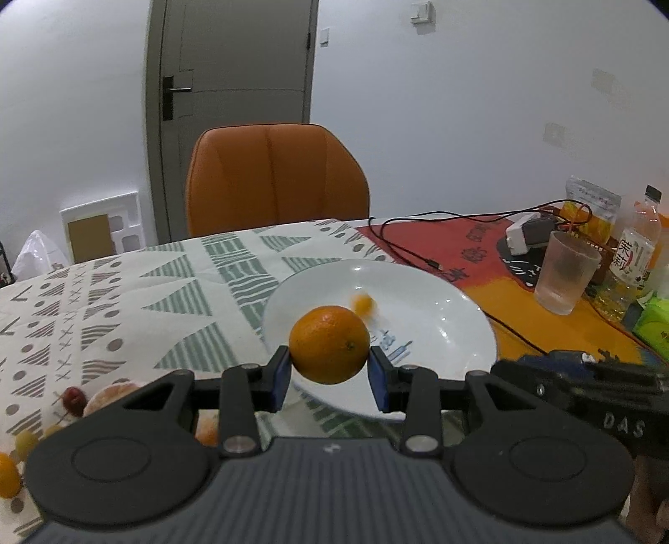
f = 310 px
Operator: Does the photo show a white plate? Yes or no?
Robot: Yes.
Operator: Please compare the surface at (527, 344) and the surface at (452, 427) and say which is nearer to the camera.
Robot: The surface at (452, 427).
